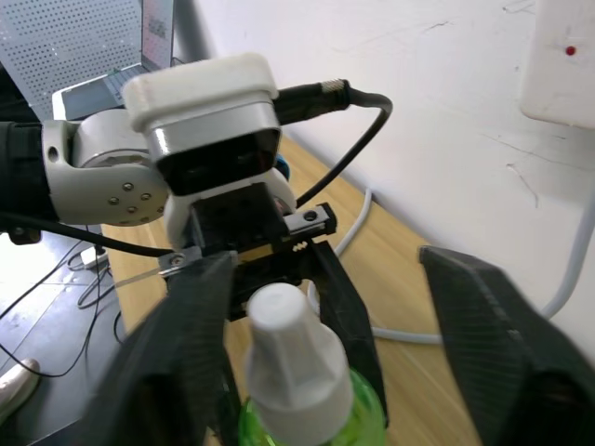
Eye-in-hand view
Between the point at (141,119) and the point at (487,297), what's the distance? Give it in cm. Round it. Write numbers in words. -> ten centimetres
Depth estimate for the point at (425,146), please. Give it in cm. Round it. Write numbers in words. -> thirty-four centimetres
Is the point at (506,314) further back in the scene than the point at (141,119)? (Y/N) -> N
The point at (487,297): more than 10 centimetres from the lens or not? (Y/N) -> N
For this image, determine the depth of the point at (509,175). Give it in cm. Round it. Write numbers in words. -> twenty-seven centimetres
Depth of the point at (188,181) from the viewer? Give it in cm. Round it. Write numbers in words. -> fourteen centimetres
